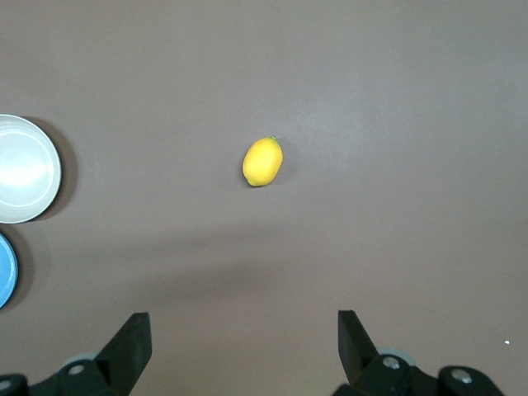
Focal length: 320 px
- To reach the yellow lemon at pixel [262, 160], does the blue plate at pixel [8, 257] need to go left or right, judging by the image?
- right
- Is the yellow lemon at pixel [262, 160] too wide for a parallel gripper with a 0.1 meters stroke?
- no
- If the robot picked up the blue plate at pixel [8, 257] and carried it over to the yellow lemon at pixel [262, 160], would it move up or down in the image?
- up
